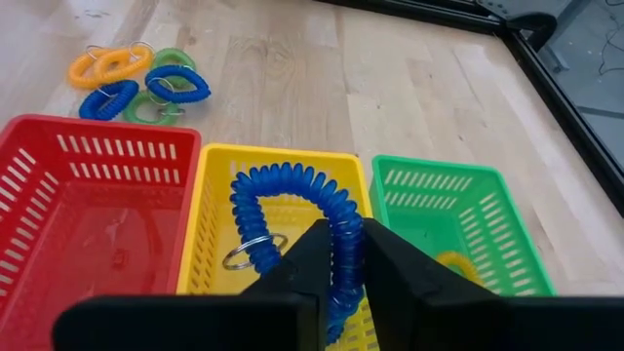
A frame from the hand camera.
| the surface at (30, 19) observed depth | 13 inches |
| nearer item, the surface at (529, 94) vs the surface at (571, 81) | The surface at (529, 94) |
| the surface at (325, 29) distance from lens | 17 inches |
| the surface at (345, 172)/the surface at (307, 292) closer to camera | The surface at (307, 292) |
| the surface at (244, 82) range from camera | 13 inches |
